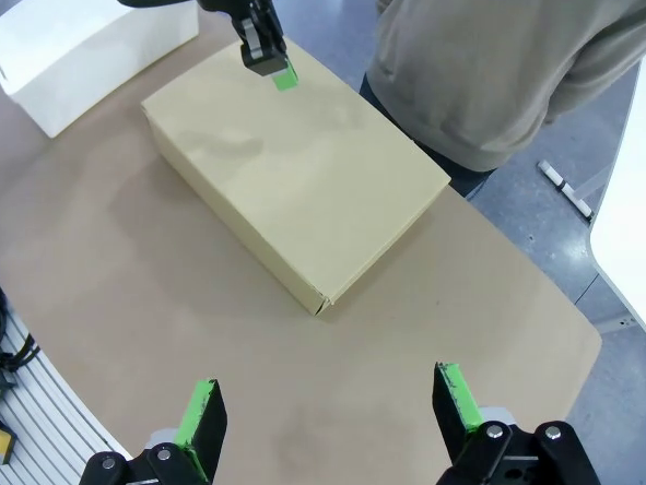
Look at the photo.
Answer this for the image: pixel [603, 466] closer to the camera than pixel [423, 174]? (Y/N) N
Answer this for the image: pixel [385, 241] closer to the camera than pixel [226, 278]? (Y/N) Y
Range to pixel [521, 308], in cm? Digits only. 54.6
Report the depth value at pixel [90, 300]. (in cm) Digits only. 48.0
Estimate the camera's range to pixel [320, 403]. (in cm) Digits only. 47.5
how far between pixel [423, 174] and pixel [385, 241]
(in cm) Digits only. 10.1
